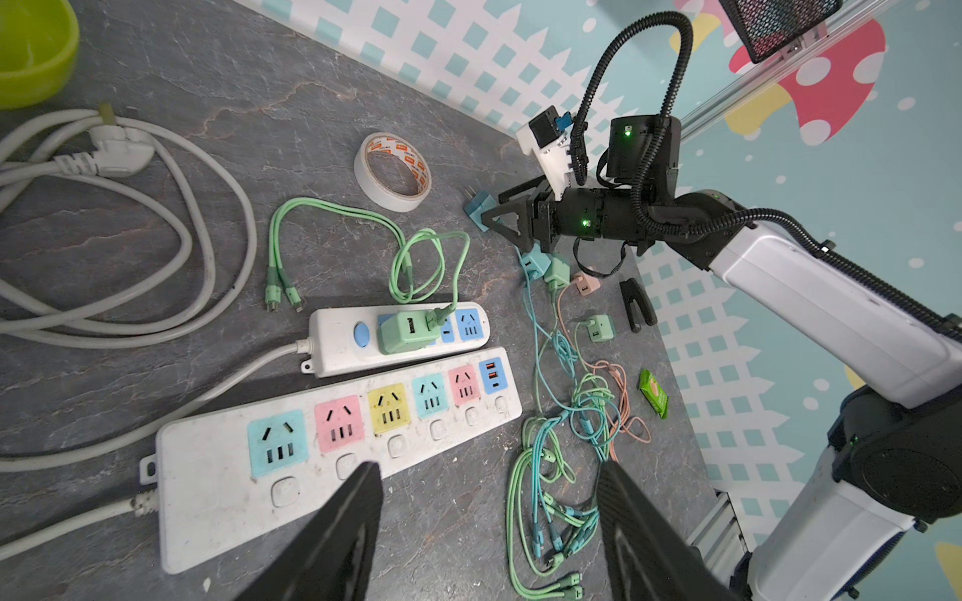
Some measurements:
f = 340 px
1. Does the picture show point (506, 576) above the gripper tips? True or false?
False.
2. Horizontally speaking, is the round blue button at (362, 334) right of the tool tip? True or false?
False
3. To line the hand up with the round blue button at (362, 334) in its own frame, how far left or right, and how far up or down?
It's 107mm left and 76mm down.
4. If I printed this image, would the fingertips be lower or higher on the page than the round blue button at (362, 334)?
In the image, the fingertips appear lower than the round blue button at (362, 334).
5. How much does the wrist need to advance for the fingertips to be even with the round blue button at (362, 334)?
It's 184mm.
